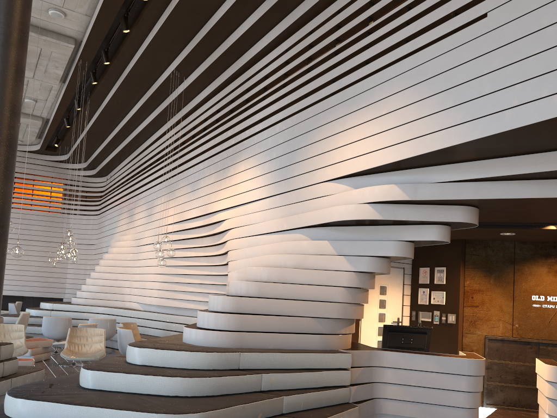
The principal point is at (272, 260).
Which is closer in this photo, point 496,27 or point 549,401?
point 496,27

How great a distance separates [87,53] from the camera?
935 cm

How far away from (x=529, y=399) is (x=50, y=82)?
1148 centimetres

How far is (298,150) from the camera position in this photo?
20.7ft

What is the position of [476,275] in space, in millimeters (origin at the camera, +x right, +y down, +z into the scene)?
(3148, 220, 7427)

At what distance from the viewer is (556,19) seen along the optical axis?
353 centimetres

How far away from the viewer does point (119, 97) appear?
1100cm

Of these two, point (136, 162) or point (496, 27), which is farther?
point (136, 162)

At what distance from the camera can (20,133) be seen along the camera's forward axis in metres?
14.9

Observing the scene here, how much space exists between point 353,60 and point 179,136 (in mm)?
6036

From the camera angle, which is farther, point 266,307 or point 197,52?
point 197,52

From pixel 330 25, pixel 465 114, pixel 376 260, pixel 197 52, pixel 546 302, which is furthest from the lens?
pixel 197 52

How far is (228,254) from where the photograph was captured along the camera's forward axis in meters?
8.00

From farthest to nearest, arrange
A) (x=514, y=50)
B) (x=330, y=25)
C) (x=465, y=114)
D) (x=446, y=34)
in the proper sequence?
(x=330, y=25) > (x=446, y=34) > (x=465, y=114) > (x=514, y=50)

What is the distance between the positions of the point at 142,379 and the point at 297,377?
152 cm

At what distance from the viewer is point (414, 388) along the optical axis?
5.44m

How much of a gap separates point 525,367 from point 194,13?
24.2ft

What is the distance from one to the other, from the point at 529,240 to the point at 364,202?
11.4 feet

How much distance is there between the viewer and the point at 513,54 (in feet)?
12.4

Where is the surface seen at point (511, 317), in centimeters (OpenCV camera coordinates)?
(361, 85, 725)

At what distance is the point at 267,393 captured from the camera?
4.56 metres

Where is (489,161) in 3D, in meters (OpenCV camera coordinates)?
(2.04, -0.93, 4.50)

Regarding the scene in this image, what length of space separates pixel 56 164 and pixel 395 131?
15.5 metres
